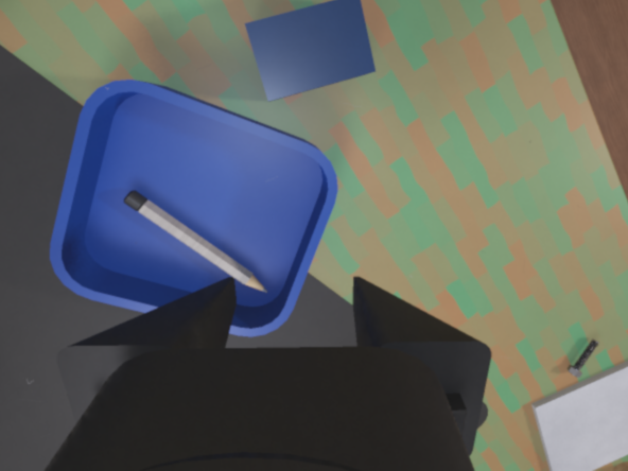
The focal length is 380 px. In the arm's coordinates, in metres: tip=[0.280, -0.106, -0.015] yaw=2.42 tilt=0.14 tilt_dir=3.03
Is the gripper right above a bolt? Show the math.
Bolt: pixel (582, 359)
Going straight down, the gripper lands at: (288, 233)
Error right in the image ≈ 0.202 m
Error up in the image ≈ -0.101 m
Image right, in the arm's axes = (cos(yaw), sin(yaw)) = (cos(2.42), sin(2.42)) = (-0.751, 0.661)
Image up, in the arm's axes = (-sin(yaw), cos(yaw)) = (-0.661, -0.751)
Move = error right × image right + error up × image up = 0.202 × (-0.751, 0.661) + (-0.101) × (-0.661, -0.751) = (-0.085, 0.209) m
Target = tip + move = (0.280, -0.106) + (-0.085, 0.209) = (0.195, 0.103) m
Length of the move = √((-0.085)² + 0.209²) = 0.226 m
Lined up (within 0.02 m)? 0.226 ≥ 0.02, so no
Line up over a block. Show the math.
Block: pixel (311, 47)
Going straight down, the gripper lands at: (288, 233)
Error right in the image ≈ 0.011 m
Error up in the image ≈ 0.092 m
Image right, in the arm's axes = (cos(yaw), sin(yaw)) = (cos(2.42), sin(2.42)) = (-0.751, 0.661)
Image up, in the arm's axes = (-sin(yaw), cos(yaw)) = (-0.661, -0.751)
Move = error right × image right + error up × image up = 0.011 × (-0.751, 0.661) + 0.092 × (-0.661, -0.751) = (-0.069, -0.062) m
Target = tip + move = (0.280, -0.106) + (-0.069, -0.062) = (0.211, -0.168) m
Length of the move = √((-0.069)² + (-0.062)²) = 0.093 m
Already lined up (within 0.02 m)? 0.093 ≥ 0.02, so no
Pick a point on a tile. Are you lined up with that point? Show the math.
Tile: pixel (596, 419)
Going straight down, the gripper lands at: (288, 233)
Error right in the image ≈ 0.227 m
Error up in the image ≈ -0.156 m
Image right, in the arm's axes = (cos(yaw), sin(yaw)) = (cos(2.42), sin(2.42)) = (-0.751, 0.661)
Image up, in the arm's axes = (-sin(yaw), cos(yaw)) = (-0.661, -0.751)
Move = error right × image right + error up × image up = 0.227 × (-0.751, 0.661) + (-0.156) × (-0.661, -0.751) = (-0.067, 0.267) m
Target = tip + move = (0.280, -0.106) + (-0.067, 0.267) = (0.213, 0.161) m
Length of the move = √((-0.067)² + 0.267²) = 0.275 m
Lined up (within 0.02 m)? 0.275 ≥ 0.02, so no
